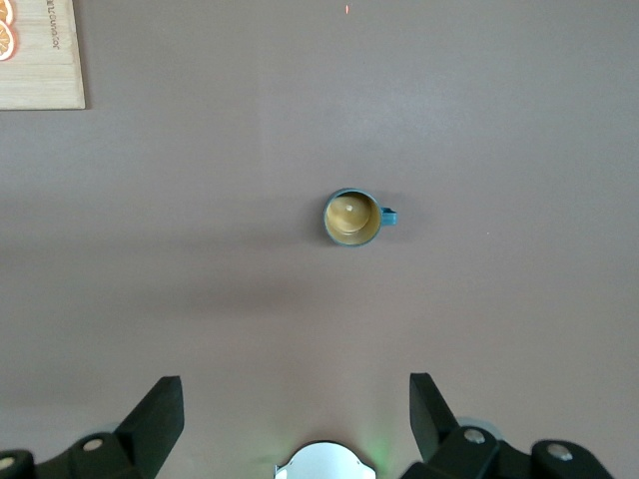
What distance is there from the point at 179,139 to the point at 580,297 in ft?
2.39

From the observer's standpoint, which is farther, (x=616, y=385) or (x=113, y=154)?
(x=616, y=385)

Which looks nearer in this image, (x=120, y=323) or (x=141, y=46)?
(x=141, y=46)

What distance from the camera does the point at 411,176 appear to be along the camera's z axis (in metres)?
0.63

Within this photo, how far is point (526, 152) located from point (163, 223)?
24.04 inches

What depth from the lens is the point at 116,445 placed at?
0.11 metres

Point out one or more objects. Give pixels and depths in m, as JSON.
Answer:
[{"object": "cup", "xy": [350, 218], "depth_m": 0.643}]

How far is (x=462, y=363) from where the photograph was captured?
692 mm

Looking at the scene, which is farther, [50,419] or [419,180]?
[50,419]

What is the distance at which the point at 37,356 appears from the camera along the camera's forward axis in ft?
2.34

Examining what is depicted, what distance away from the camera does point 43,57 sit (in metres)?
0.60

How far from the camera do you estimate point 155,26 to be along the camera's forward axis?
1.951ft

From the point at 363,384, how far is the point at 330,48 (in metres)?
0.58

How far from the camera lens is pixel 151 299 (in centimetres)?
68.5

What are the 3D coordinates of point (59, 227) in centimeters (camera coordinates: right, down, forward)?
(-45.4, -2.4, 66.2)

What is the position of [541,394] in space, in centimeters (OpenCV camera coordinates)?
(40.1, 28.1, 69.9)

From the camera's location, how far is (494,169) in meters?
0.62

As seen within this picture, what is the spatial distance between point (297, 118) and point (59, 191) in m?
0.42
